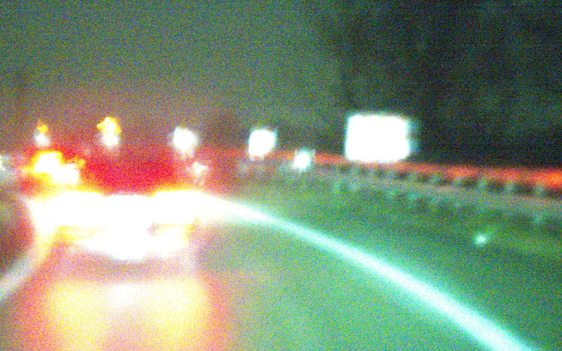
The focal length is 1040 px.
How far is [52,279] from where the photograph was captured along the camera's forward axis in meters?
12.2

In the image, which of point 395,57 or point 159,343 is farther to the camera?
point 395,57

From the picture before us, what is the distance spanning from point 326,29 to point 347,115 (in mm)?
2347

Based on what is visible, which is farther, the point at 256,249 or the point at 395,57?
the point at 395,57

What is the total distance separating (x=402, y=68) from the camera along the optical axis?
1099 inches

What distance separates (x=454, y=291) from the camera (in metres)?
11.3

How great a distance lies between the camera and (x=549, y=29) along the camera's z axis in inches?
1010

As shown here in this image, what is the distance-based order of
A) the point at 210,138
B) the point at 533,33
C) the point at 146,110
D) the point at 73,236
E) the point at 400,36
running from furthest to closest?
the point at 146,110 > the point at 210,138 > the point at 400,36 > the point at 533,33 > the point at 73,236

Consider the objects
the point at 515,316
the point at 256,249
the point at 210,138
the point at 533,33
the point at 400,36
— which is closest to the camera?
the point at 515,316

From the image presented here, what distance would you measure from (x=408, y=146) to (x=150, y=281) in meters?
16.8

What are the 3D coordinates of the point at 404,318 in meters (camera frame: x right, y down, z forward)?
(1.12, 1.29, 9.48)

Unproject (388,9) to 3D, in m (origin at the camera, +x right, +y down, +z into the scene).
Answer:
(2.88, -4.42, 27.93)

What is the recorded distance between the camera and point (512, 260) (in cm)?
1443

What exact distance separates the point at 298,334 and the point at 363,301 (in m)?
2.11

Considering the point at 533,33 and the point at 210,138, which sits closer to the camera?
the point at 533,33

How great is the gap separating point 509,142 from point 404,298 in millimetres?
42749

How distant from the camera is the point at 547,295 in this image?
10.9 m

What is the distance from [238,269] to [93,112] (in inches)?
1444

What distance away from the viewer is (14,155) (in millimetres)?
58329

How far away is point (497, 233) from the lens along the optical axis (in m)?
17.0

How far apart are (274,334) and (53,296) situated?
11.3ft

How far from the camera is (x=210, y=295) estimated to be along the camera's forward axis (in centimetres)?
1134

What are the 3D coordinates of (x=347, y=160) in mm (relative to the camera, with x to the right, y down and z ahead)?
(1795, -411, 28134)
